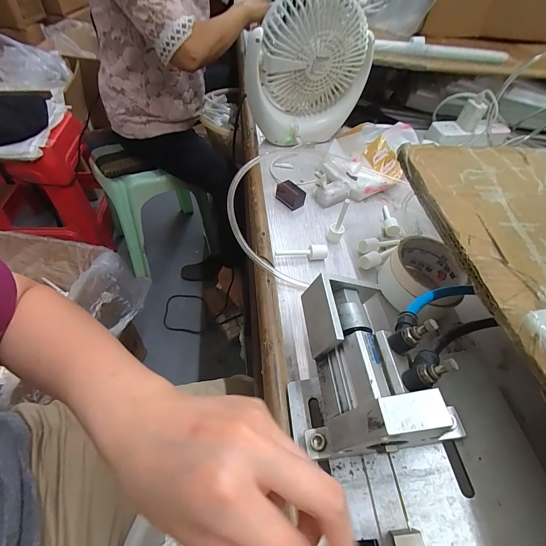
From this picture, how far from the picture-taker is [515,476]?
0.661 ft

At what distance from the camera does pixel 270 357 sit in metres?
0.292

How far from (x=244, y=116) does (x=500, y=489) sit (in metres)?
0.672

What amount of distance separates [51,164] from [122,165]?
211mm

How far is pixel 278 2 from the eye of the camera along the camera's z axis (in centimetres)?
41.1

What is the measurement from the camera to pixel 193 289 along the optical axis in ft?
3.889

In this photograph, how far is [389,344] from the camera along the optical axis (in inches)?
8.40

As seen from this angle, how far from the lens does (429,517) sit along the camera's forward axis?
19.8 cm

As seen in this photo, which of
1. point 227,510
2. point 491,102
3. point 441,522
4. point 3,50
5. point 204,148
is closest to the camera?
point 227,510

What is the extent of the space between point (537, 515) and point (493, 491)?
2.3 centimetres

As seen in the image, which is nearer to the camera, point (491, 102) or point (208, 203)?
point (491, 102)

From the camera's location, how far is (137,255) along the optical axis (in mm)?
1091

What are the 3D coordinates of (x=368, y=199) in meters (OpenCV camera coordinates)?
(0.148, -0.115, 0.477)

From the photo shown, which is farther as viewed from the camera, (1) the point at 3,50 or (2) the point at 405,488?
(1) the point at 3,50

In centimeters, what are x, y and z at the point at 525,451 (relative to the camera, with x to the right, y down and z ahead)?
(17.0, 12.0, 20.7)

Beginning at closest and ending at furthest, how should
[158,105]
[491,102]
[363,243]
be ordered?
[363,243]
[491,102]
[158,105]

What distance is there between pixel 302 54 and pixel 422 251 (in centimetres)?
32.8

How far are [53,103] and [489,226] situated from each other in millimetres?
1275

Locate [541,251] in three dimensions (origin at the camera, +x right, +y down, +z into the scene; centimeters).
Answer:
(19.8, -1.6, 22.7)

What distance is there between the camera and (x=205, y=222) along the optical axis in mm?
1223

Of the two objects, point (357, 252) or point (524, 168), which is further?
point (357, 252)

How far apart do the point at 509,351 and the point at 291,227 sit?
285 mm

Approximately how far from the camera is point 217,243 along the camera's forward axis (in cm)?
123.5
